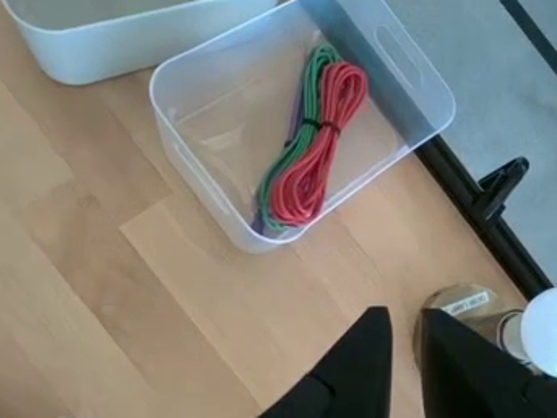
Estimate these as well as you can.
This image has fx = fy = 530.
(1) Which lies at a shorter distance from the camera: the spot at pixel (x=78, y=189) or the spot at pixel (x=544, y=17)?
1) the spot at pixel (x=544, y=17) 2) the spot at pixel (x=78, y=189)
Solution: 2
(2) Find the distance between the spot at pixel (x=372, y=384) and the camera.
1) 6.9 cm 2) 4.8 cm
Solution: 1
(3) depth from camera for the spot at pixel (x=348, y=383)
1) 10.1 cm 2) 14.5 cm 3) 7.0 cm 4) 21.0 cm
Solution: 3
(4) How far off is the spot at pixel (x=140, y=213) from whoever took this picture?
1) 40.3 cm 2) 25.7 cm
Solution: 1
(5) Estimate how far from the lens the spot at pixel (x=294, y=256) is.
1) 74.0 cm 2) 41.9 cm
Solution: 2
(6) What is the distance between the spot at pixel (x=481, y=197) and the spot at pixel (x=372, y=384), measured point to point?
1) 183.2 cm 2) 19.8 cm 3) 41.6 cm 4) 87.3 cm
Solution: 3
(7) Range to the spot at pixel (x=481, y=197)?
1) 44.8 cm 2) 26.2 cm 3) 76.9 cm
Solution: 1
